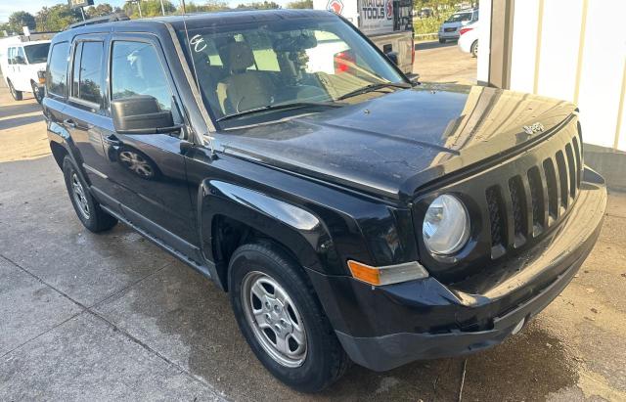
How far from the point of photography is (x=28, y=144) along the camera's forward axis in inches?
427

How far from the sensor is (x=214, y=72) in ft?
9.87

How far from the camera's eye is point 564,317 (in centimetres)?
315

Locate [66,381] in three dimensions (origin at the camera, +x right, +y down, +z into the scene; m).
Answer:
(-1.48, 1.09, 3.01)

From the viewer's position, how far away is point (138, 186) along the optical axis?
3.60 m

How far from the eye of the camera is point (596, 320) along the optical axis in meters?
3.10

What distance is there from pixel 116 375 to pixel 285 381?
1.07 meters

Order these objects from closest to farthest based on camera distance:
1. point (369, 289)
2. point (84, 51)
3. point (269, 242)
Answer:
point (369, 289) < point (269, 242) < point (84, 51)

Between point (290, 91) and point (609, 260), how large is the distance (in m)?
2.69

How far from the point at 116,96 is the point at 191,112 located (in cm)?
113

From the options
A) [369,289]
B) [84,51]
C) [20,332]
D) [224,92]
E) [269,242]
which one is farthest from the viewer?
[84,51]

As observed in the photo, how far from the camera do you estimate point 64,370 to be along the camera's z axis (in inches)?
123

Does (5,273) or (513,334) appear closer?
(513,334)

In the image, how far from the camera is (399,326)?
6.68 feet

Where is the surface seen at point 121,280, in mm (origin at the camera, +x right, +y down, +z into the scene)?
(-1606, 665, 4215)

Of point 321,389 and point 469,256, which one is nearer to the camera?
point 469,256

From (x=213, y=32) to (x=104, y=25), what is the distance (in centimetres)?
129

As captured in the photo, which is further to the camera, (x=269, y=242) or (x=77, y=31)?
(x=77, y=31)

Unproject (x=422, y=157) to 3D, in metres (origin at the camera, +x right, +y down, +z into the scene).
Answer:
(0.46, -0.18, 2.12)

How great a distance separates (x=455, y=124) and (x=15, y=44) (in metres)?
19.4

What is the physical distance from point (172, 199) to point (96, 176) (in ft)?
5.16

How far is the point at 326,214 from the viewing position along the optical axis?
208 centimetres

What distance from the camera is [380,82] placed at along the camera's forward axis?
3.47 m
